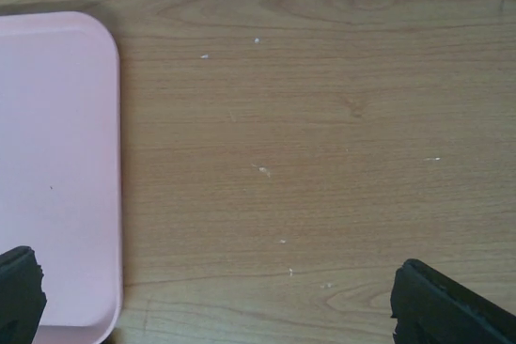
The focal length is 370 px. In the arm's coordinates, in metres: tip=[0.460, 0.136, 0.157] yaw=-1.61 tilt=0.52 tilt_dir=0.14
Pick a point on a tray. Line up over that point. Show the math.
Tray: at (18, 91)
Where the gripper would land: (243, 212)
Gap right in the picture ≈ -0.156 m
Gap up in the picture ≈ 0.080 m
Picture right, in the arm's axes = (cos(yaw), sin(yaw)) = (cos(-1.61), sin(-1.61)) = (-0.039, -0.999)
Picture up, in the arm's axes = (-sin(yaw), cos(yaw)) = (0.999, -0.039)
Move = gap right × picture right + gap up × picture up = -0.156 × (-0.039, -0.999) + 0.080 × (0.999, -0.039) = (0.086, 0.153) m
Goal = tip + move = (0.460, 0.136) + (0.086, 0.153) = (0.546, 0.289) m
Length of the move = √(0.086² + 0.153²) = 0.176 m
Lined up already (within 0.02 m)? 0.176 ≥ 0.02, so no
